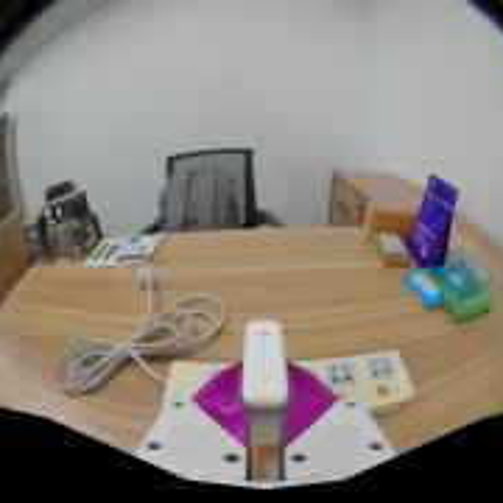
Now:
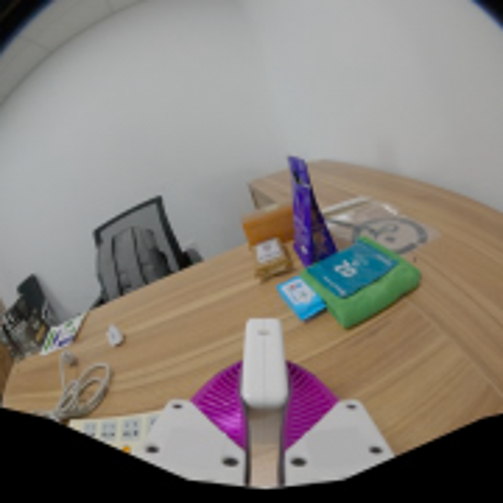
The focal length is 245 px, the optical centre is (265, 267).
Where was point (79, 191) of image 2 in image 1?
[154, 114]
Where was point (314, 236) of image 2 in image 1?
[436, 245]
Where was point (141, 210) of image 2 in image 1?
[227, 155]
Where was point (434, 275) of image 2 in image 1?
[498, 306]
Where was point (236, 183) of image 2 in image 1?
[312, 164]
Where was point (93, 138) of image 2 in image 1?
[188, 69]
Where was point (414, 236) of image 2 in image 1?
[486, 275]
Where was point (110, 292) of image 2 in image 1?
[172, 222]
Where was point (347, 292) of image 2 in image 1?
[459, 296]
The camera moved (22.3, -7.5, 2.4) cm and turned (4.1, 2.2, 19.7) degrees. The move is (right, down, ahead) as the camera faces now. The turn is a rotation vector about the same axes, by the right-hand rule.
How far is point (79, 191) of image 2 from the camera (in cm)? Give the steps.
In image 1: (154, 114)
Lens distortion: too large to triangulate
Depth ≈ 122.9 cm
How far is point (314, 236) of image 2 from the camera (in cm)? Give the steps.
In image 1: (436, 245)
Lens distortion: too large to triangulate
Depth ≈ 40.0 cm
